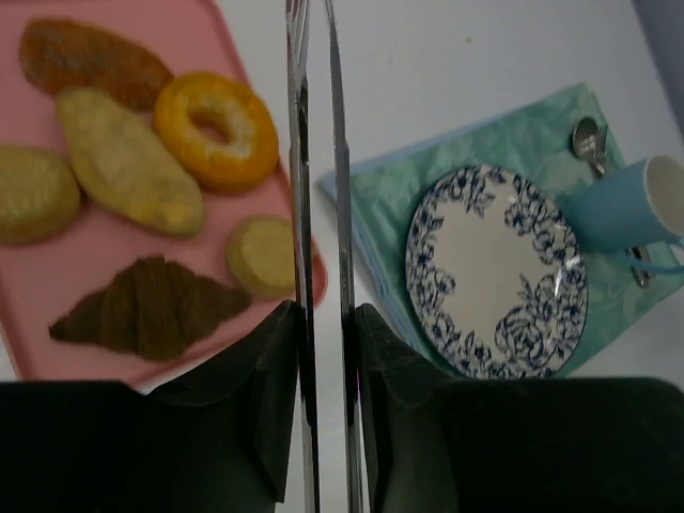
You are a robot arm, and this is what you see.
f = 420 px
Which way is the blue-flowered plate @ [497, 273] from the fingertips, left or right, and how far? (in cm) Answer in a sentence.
The lateral move that lines the hand up with the blue-flowered plate @ [497, 273] is 15.7 cm to the right.

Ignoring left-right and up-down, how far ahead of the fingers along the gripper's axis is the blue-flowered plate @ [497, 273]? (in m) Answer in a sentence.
The remaining forward travel before the fingers are even with the blue-flowered plate @ [497, 273] is 0.169 m.

